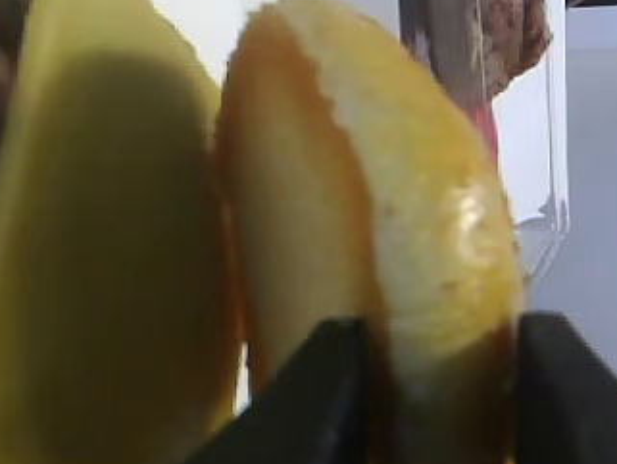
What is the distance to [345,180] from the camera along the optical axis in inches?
4.64

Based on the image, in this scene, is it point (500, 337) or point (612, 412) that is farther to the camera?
point (500, 337)

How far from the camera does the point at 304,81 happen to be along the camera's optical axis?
0.127m

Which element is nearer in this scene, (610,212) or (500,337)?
(500,337)

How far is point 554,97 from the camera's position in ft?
1.448

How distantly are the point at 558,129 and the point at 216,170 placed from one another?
0.324 m

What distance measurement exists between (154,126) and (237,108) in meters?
0.018

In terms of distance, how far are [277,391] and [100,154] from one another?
5.9 cm

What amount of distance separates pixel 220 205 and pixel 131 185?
1.02 inches

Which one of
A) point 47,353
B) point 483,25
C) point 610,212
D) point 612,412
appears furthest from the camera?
point 610,212

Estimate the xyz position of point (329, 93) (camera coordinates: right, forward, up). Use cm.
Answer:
(0.3, 12.3, 1.8)

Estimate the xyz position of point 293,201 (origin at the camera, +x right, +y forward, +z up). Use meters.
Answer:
(-0.002, 0.130, 0.004)

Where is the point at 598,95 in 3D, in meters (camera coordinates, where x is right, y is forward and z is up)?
(0.534, 1.684, 0.252)

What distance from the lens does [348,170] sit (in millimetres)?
117

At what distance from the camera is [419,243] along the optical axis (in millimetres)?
111

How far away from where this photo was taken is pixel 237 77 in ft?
0.475

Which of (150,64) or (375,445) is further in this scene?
(150,64)

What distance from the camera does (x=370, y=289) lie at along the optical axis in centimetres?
11.4

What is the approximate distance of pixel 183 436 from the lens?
16.7 centimetres

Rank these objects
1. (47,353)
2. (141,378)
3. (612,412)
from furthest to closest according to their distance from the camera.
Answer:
(141,378) > (47,353) > (612,412)

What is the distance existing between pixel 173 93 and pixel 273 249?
0.040 m

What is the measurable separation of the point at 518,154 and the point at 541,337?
33.8 cm

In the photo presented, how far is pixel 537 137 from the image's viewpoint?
440 mm
